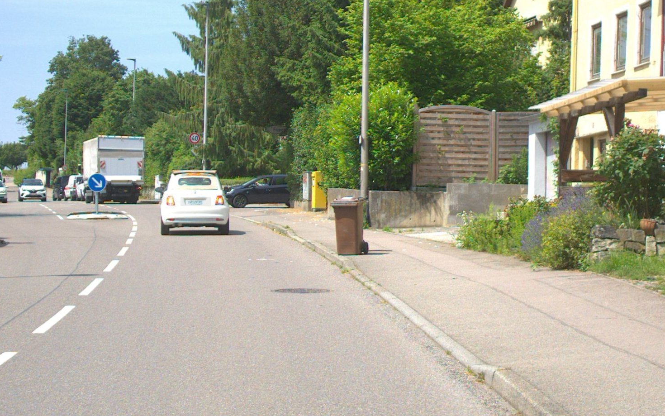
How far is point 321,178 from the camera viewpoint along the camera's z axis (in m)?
51.8

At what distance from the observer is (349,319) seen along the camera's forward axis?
1568cm

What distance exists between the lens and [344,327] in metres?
15.0

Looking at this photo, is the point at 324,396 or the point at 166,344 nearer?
the point at 324,396

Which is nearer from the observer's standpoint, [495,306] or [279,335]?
[279,335]

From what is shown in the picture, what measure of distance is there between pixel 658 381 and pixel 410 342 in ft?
12.7

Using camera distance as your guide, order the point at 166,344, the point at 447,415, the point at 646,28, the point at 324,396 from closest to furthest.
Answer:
the point at 447,415
the point at 324,396
the point at 166,344
the point at 646,28

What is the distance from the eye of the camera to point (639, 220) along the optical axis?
1914 cm

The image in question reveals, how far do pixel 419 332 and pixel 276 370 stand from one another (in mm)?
3006

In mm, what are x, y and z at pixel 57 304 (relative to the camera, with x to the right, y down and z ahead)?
(-3122, 1089, 17591)

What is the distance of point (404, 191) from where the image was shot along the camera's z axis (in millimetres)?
36430

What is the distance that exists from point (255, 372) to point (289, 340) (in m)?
2.15

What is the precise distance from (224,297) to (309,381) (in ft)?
24.5

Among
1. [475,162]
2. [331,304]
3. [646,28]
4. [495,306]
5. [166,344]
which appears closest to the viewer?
[166,344]

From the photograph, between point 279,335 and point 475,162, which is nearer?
point 279,335

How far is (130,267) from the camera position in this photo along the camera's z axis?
23.9 metres

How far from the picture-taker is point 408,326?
15171 mm

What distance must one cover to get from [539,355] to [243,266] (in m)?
12.4

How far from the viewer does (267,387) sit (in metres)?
10.9

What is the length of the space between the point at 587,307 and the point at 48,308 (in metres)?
5.93

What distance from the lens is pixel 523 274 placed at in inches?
761

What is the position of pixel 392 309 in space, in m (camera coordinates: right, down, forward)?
(0.65, 1.10, 16.87)

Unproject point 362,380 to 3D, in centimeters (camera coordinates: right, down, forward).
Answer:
(22, 124, 1123)
